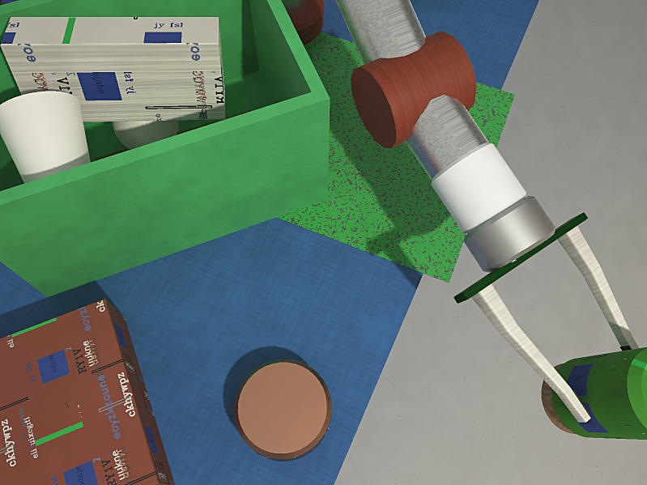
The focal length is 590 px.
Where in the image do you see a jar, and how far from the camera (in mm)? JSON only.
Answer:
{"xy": [604, 395], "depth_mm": 412}

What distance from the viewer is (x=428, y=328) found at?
3.915 ft

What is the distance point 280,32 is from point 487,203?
0.234m

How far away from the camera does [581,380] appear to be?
1.443 feet

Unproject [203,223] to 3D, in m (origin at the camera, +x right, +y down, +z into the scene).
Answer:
(-0.117, -0.018, 0.575)

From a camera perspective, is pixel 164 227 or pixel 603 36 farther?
pixel 603 36

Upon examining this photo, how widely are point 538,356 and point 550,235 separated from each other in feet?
0.295

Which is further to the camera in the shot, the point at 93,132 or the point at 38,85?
the point at 93,132

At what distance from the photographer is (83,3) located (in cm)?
53.2

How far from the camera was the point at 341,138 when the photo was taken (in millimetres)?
663

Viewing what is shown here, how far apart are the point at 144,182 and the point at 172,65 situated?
107 millimetres

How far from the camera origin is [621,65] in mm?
1474

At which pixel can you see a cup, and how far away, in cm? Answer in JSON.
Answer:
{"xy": [44, 134], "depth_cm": 47.3}

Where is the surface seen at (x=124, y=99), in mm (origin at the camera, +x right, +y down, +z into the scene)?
(-179, -128, 528)

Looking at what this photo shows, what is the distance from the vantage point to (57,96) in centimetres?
48.3

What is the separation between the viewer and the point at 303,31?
27.23 inches

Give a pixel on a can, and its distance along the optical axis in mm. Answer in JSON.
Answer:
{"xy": [283, 410], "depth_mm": 507}

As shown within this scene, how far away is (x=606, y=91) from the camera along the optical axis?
1.440 metres

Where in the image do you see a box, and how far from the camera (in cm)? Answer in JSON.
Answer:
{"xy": [122, 65], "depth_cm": 49.9}

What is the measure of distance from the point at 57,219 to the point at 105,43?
0.150 meters

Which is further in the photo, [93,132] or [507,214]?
[93,132]
